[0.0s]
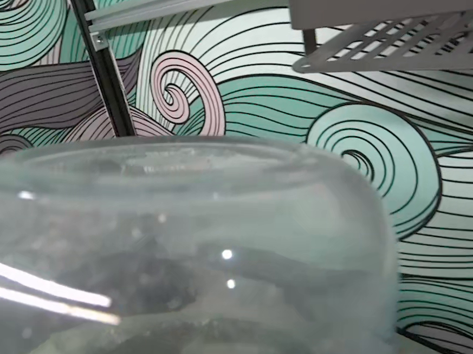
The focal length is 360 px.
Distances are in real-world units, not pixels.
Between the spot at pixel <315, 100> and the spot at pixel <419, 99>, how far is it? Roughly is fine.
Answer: The distance is about 10 centimeters.
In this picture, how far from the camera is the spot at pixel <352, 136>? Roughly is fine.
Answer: It's about 43 centimeters away.
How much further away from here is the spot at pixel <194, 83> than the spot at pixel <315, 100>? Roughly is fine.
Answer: Roughly 10 centimeters farther from the camera.
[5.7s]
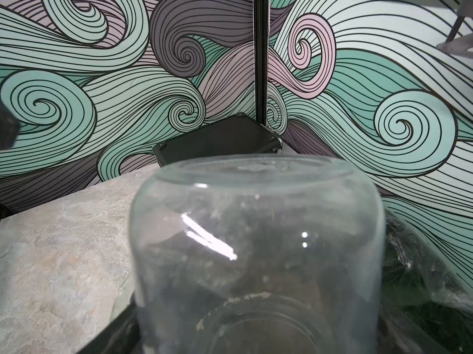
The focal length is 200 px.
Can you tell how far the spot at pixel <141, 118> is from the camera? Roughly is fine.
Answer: 57 centimeters, roughly.
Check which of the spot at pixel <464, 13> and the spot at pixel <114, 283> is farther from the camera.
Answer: The spot at pixel <114, 283> is further away.
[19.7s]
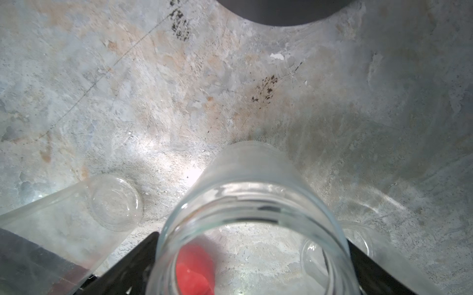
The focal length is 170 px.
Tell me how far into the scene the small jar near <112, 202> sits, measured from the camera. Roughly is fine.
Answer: It's about 17 centimeters away.
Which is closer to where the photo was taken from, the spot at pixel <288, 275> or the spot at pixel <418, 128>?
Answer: I'd say the spot at pixel <418, 128>.
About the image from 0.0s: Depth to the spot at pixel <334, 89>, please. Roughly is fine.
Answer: Depth: 42 centimeters.
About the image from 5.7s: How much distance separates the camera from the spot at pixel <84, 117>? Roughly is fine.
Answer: Somewhere near 51 centimeters.
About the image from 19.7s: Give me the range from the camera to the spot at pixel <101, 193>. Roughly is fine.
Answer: I'd estimate 17 centimeters.
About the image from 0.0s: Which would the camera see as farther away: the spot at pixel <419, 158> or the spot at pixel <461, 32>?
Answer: I think the spot at pixel <419, 158>.
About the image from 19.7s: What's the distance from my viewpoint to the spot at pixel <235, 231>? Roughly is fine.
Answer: 17 centimeters from the camera.
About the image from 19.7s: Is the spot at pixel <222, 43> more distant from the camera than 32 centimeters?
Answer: no
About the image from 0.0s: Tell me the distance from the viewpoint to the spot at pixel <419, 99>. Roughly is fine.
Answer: Estimated at 38 centimeters.
